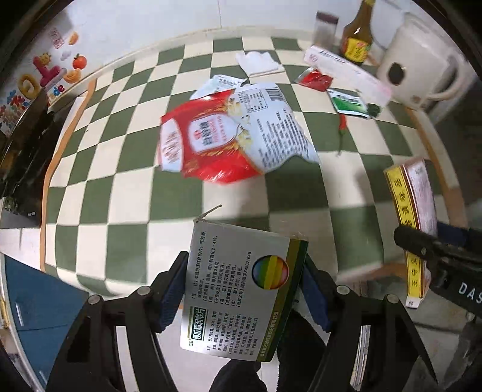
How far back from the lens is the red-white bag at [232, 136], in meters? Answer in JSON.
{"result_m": 0.258}
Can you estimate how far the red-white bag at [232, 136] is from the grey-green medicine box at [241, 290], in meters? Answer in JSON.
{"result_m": 0.221}
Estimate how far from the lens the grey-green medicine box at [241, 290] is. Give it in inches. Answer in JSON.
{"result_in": 3.6}
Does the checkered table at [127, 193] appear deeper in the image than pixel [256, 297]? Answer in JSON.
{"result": true}
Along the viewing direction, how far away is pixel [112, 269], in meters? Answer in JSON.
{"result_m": 0.208}
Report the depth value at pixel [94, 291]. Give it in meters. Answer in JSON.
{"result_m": 0.200}
